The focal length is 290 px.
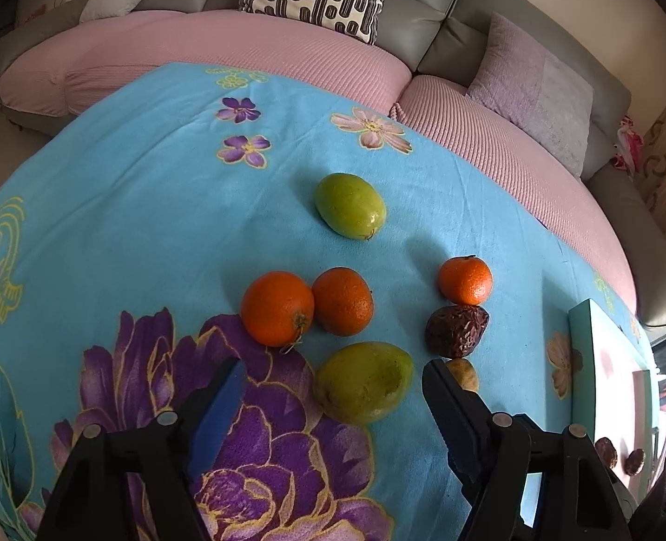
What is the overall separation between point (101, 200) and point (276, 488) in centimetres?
19.5

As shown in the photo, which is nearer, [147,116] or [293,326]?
[293,326]

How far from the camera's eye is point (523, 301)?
214mm

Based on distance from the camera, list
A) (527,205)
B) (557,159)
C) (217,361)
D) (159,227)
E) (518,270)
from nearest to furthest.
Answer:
(217,361)
(159,227)
(518,270)
(527,205)
(557,159)

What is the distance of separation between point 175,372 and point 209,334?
0.025m

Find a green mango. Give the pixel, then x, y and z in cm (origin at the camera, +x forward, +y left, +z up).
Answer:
[363,383], at (10.8, -1.2, -4.5)

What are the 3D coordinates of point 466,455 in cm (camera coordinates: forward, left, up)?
(6.1, -3.8, -5.1)

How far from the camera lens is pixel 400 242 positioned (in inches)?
7.83

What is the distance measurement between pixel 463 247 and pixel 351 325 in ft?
0.457

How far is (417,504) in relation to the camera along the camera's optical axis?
107 millimetres

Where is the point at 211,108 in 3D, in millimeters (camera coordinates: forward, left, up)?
(212, 109, 148)

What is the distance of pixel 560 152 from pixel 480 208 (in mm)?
569

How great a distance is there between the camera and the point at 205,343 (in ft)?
0.400

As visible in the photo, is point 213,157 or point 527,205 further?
point 527,205

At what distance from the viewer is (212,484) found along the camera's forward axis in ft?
0.293

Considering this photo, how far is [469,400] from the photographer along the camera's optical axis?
0.078 meters

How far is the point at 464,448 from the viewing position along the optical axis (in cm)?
6.3

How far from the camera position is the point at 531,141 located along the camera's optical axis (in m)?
0.505
